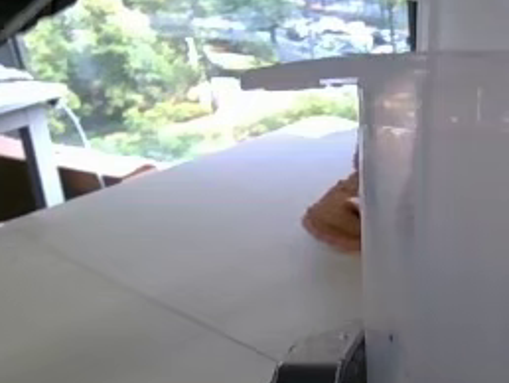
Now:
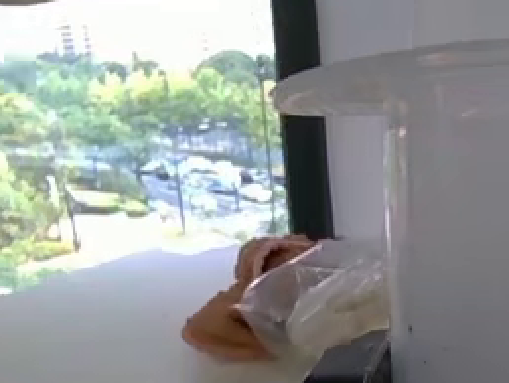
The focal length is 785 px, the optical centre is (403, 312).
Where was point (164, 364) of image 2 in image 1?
[287, 251]
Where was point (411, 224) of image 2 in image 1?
moved
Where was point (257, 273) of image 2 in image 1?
hidden
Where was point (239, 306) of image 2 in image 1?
[354, 202]
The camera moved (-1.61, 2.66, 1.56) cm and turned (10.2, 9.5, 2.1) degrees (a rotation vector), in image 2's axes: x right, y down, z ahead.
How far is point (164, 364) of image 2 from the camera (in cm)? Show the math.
Match in image 1: (287, 251)
Lens distortion: small
Corrected for the turn = (287, 251) rotated by (-10.2, -9.5, -2.1) degrees = (149, 399)
Disparity in y = 399 - 364 = 35 px
Pixels from centre = 399 - 312 = 87 px
Depth = (focal length * move down - pixels from centre * move ahead) / disparity = (785 * 2.66 - 87 * 1.56) / 35 = (2088.1 - 135.72) / 35 = 1952.38 / 35 = 55.8 cm
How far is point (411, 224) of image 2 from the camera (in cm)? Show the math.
Match in image 1: it moved, so can't triangulate
Estimated depth ~ 8.4 cm
